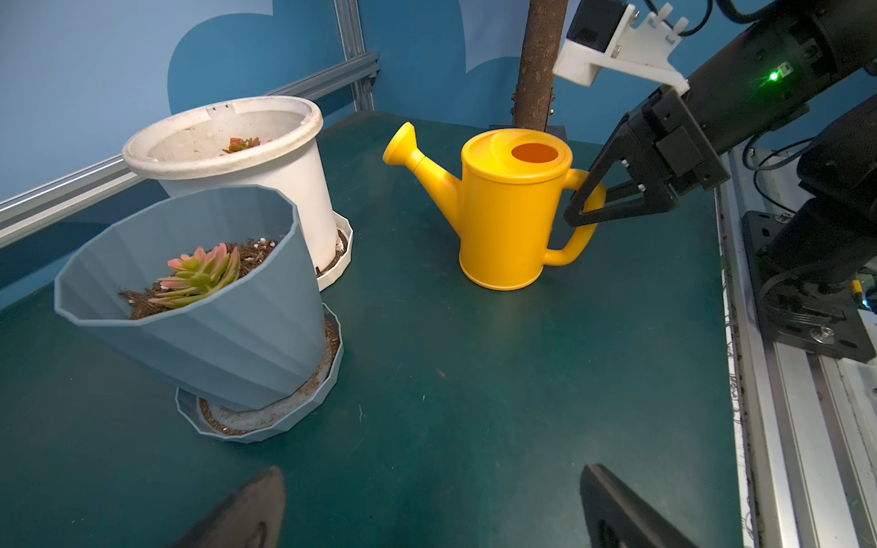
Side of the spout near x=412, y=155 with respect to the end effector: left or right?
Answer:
Left
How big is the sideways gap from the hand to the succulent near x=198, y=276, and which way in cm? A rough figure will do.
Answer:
15 cm left
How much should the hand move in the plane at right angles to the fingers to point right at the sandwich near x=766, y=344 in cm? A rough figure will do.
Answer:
Sandwich not found
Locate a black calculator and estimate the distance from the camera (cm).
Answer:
Can't see any black calculator
